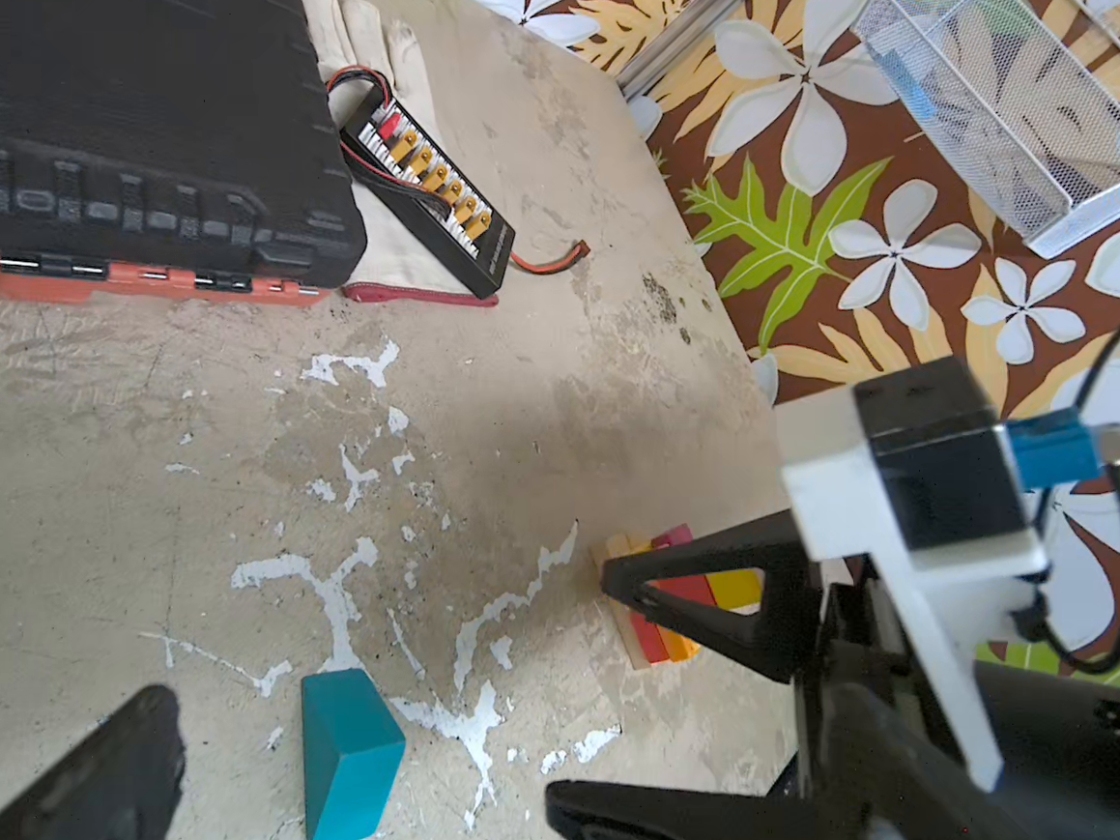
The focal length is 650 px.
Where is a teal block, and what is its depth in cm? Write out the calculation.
Location: (347, 725)
Edge pixels: (303, 762), (401, 759)
Apparent size = √((401 − 303)² + (762 − 759)²) = 98 px
Real size ≈ 3.7 cm
Distance from the camera = focal length × real size ÷ apparent size = 650 × 3.7 ÷ 98 = 24.5 cm
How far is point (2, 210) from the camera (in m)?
0.216
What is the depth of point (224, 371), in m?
0.304
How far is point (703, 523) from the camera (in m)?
0.540
